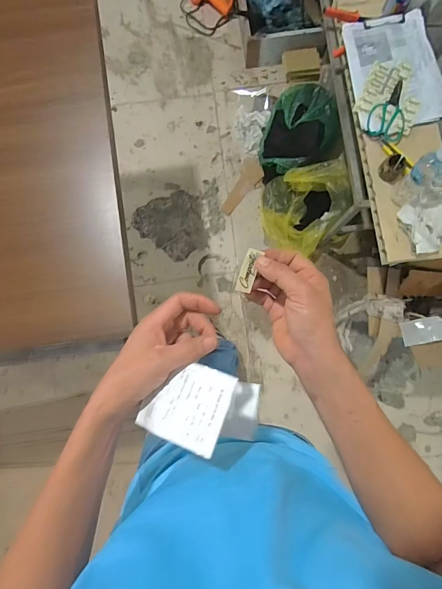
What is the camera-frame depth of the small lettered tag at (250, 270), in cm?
40.2
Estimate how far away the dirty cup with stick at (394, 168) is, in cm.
94.0
